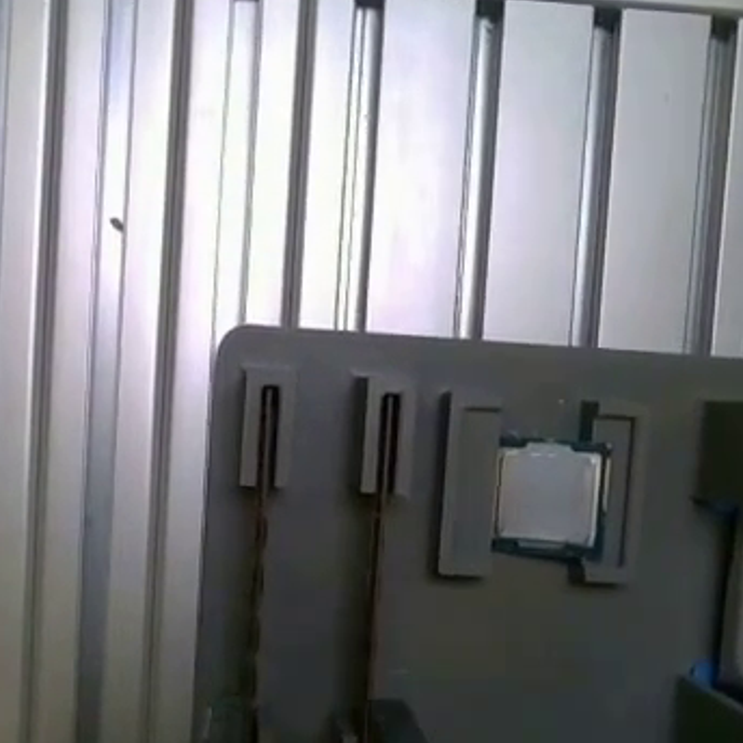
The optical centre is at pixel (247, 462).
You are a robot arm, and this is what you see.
where is the processor chip relative to the camera? answer as x, y, z in inches, using x right, y down, z forward.

(3.8, 0.5, 10.7)

